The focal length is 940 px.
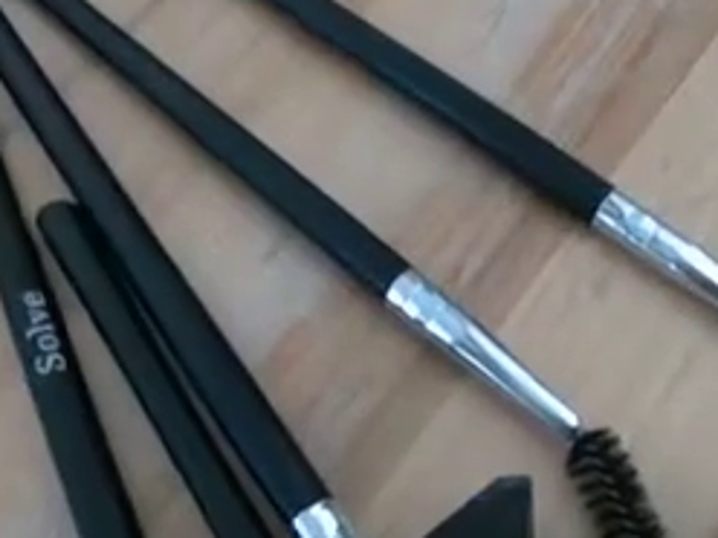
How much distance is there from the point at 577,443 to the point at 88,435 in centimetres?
5.8

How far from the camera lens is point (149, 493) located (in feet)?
0.385

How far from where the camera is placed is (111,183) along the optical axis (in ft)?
0.442

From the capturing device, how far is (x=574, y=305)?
0.123m

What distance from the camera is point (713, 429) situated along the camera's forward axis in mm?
113

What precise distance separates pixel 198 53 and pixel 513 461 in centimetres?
7.8

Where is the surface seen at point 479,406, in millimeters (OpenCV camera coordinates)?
(15, 18, 118)

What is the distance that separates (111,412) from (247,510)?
22 mm

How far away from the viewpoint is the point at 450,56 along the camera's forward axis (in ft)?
0.474

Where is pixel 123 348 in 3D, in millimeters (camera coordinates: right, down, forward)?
(-28, 10, 123)

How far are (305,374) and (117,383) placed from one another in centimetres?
2.3

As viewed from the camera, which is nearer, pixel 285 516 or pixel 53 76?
pixel 285 516

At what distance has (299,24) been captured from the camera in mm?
148

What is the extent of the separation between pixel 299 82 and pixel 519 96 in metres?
0.032

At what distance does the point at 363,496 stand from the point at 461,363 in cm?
2.1

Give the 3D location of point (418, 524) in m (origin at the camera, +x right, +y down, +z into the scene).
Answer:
(0.007, 0.031, 0.112)

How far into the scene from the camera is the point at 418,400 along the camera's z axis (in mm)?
120

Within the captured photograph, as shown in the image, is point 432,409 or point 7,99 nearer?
point 432,409

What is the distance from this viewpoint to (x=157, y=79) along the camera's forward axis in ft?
0.469

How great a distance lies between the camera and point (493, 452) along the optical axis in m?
0.115

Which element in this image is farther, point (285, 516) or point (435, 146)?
point (435, 146)
